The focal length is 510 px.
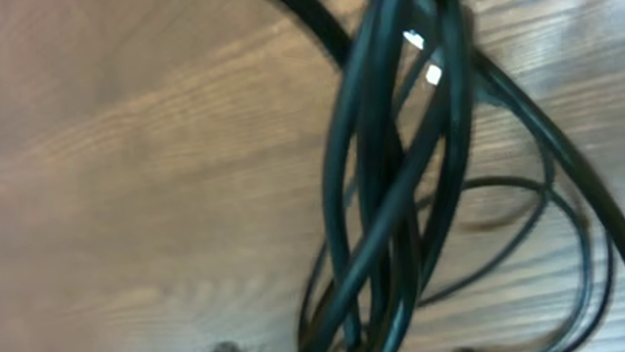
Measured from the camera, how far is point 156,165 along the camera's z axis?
16.69 inches

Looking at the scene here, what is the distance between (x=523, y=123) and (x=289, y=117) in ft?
0.488

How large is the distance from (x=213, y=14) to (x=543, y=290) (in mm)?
271

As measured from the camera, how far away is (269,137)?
0.349m

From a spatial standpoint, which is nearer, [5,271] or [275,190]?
[275,190]

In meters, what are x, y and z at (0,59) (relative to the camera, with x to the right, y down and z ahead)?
(-0.297, -0.111, 0.511)

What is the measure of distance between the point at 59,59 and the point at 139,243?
6.84 inches

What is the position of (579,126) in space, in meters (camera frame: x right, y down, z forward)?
(0.132, -0.024, 0.238)

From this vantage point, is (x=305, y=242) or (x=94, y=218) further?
(x=94, y=218)

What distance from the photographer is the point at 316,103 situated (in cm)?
32.0

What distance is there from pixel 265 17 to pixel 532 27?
16.5 cm

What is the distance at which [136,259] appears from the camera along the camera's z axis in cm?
47.6

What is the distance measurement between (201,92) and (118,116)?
100 mm

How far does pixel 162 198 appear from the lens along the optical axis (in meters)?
0.431

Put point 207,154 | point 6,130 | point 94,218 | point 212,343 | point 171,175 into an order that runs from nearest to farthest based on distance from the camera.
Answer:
point 207,154 → point 171,175 → point 212,343 → point 94,218 → point 6,130

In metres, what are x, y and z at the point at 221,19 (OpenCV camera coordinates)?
(-0.060, -0.104, 0.346)

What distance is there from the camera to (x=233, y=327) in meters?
0.425

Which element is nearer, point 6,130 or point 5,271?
point 6,130

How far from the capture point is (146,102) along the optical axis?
410 millimetres

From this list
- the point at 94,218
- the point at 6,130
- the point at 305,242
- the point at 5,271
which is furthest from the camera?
the point at 5,271

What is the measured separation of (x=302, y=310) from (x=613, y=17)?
0.901ft

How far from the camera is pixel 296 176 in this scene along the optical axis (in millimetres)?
346

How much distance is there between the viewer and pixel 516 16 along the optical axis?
0.242 meters
